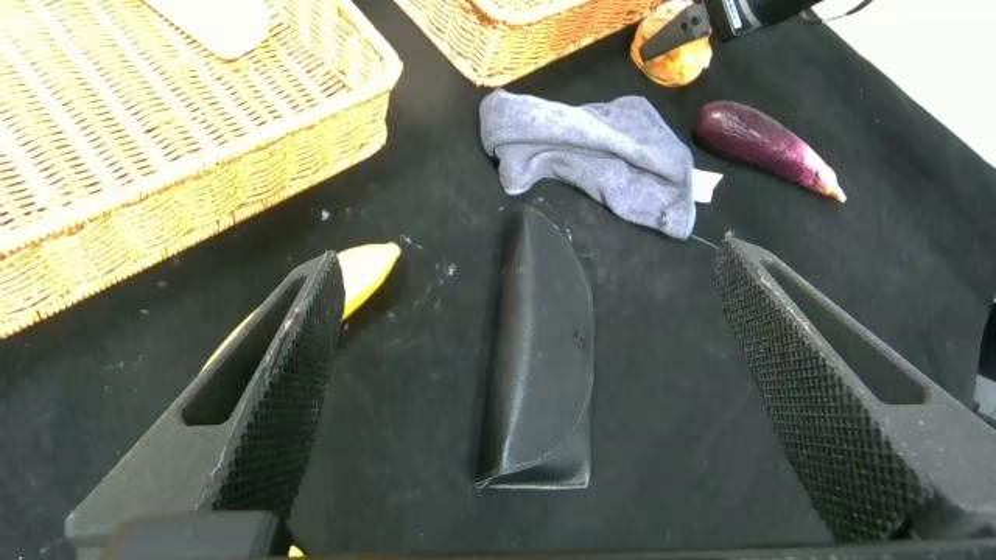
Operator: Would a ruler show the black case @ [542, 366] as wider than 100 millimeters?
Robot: No
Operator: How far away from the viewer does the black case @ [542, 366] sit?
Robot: 29.2 centimeters
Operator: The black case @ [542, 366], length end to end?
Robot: 16.7 centimeters
